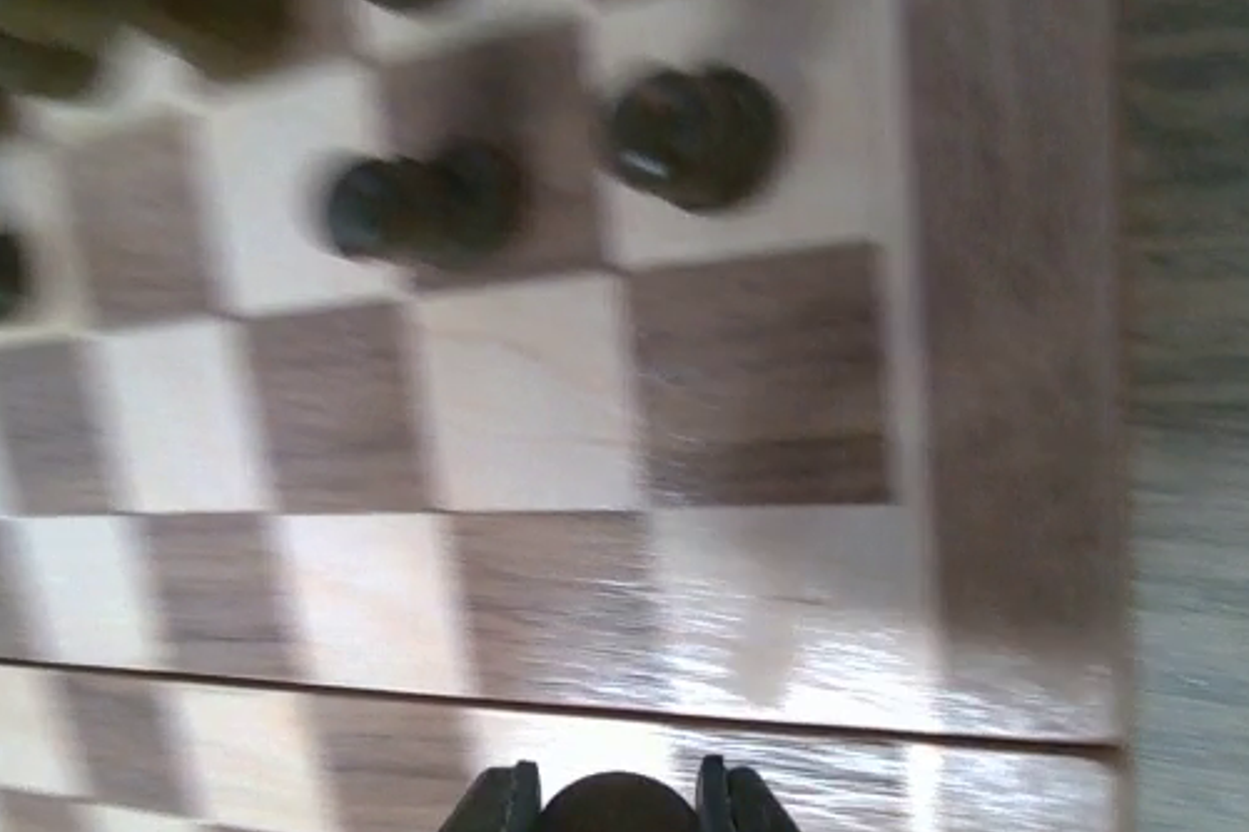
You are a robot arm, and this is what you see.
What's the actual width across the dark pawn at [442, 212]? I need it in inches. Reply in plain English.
Side to side, the width of the dark pawn at [442, 212] is about 0.4 inches.
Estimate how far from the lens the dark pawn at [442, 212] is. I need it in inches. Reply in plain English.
Looking through the camera, the dark pawn at [442, 212] is about 4.2 inches away.
